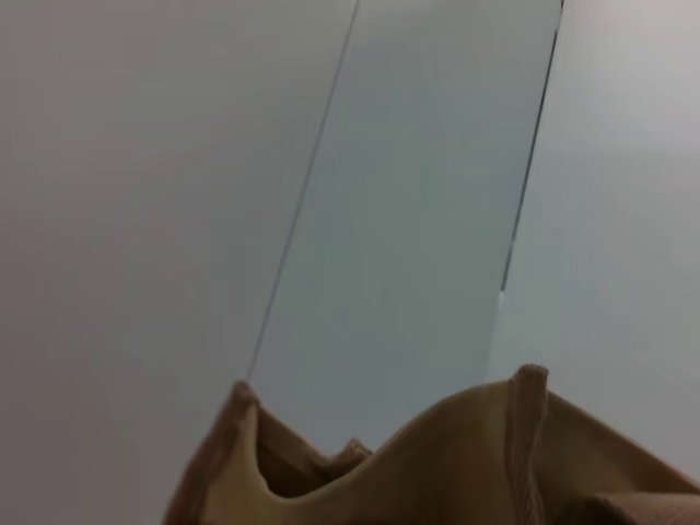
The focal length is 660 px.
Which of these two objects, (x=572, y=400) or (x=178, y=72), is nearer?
(x=178, y=72)

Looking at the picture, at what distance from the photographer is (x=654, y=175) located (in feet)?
2.708

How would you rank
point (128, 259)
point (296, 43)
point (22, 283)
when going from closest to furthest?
point (22, 283) → point (128, 259) → point (296, 43)

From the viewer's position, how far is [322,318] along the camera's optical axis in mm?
646

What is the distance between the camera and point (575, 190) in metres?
0.875

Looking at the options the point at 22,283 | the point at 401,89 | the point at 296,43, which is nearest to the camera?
the point at 22,283

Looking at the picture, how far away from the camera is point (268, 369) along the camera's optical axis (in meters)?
0.596

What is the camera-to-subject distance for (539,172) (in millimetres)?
912

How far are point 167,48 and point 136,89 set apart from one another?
4.3 centimetres

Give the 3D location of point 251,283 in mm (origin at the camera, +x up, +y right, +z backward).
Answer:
(-16, -79, -576)

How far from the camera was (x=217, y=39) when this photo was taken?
53.2 cm

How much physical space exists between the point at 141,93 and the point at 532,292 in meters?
0.562

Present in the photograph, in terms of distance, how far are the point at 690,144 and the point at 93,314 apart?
2.336 feet

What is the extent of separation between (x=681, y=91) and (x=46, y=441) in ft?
2.661

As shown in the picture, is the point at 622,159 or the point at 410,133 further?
the point at 622,159

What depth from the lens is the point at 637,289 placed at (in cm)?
78.8

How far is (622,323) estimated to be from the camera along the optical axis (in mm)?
783

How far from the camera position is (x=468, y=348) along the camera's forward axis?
852 millimetres

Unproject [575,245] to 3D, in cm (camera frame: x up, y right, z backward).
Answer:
(2.5, 29.5, -84.8)

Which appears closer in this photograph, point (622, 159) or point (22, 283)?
point (22, 283)

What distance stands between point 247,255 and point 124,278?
0.120 metres

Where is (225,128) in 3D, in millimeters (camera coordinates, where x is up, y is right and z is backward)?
(112, -95, -543)

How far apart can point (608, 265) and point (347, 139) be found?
0.375m
